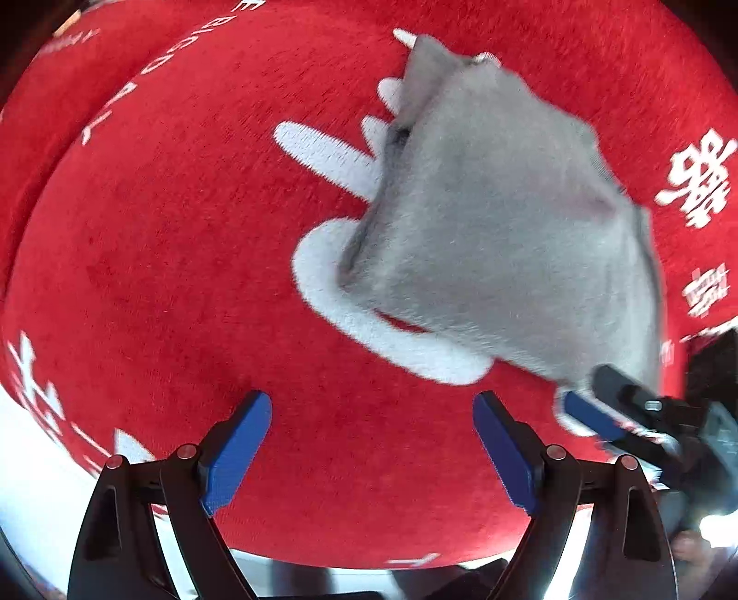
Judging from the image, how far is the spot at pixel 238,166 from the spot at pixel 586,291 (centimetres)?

24 cm

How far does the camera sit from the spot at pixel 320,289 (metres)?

0.15 m

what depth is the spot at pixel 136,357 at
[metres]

0.12 m

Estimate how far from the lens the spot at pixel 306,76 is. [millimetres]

153 mm

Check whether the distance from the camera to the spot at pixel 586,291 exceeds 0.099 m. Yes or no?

Yes

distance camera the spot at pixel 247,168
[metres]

0.14 m

